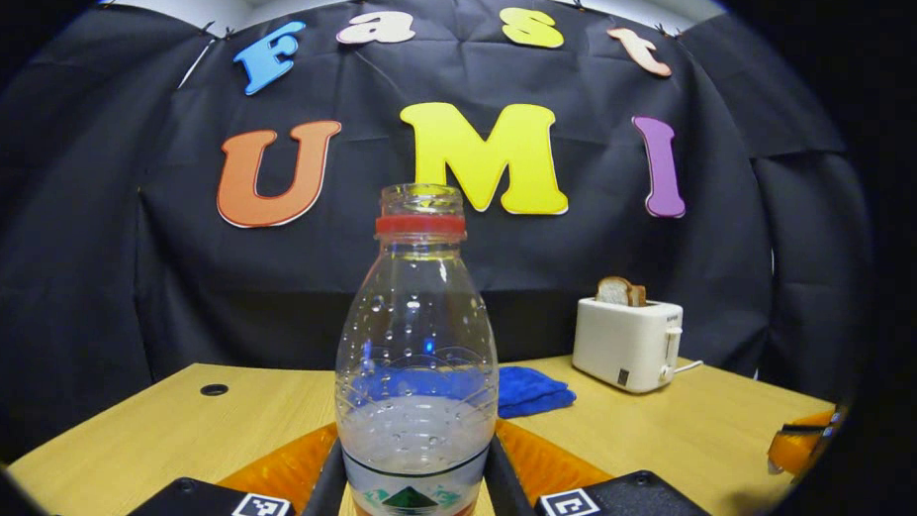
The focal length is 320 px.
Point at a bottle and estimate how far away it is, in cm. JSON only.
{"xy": [417, 368], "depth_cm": 9.0}
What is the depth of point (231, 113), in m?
0.568
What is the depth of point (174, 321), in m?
0.583
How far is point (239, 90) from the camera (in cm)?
56.9
